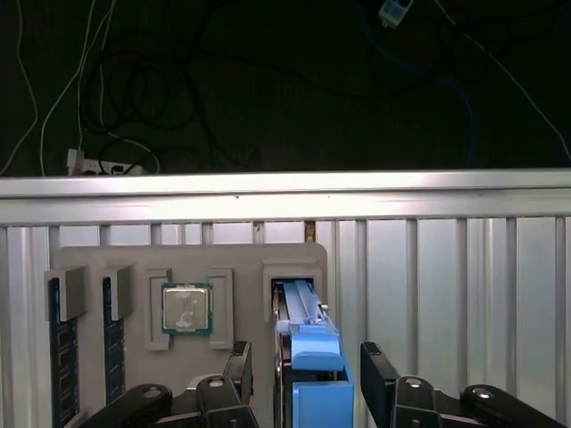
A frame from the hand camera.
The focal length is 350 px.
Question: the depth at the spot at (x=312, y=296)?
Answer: 19.5 cm

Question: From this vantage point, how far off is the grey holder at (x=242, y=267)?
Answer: 26.7 cm

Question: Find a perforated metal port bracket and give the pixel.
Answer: not in view

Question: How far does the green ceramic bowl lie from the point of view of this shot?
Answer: not visible

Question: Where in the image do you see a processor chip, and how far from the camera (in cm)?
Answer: (x=186, y=308), 25.5 cm

